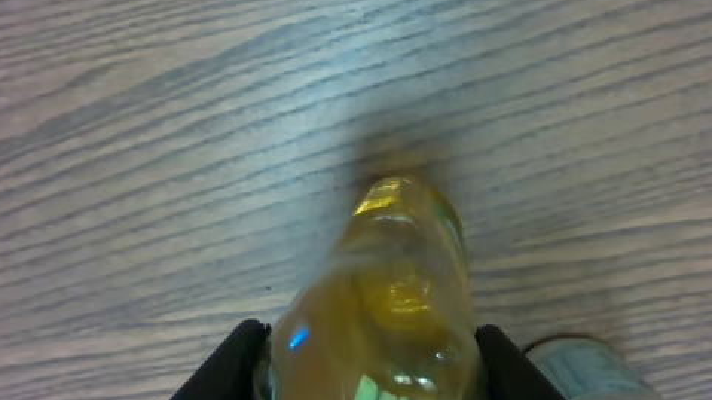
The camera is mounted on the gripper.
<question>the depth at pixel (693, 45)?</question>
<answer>roughly 7.9in</answer>
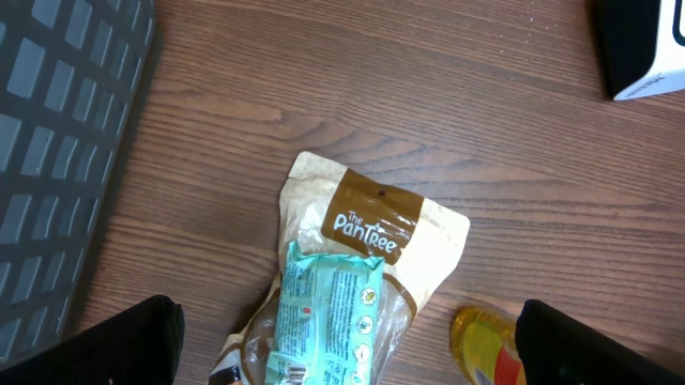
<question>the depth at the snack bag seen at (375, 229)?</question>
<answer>roughly 10.6in</answer>
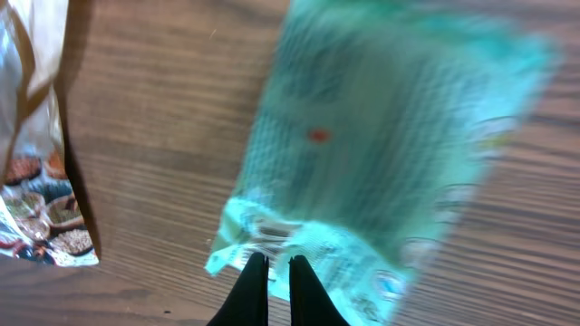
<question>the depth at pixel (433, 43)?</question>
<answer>roughly 3.8in</answer>
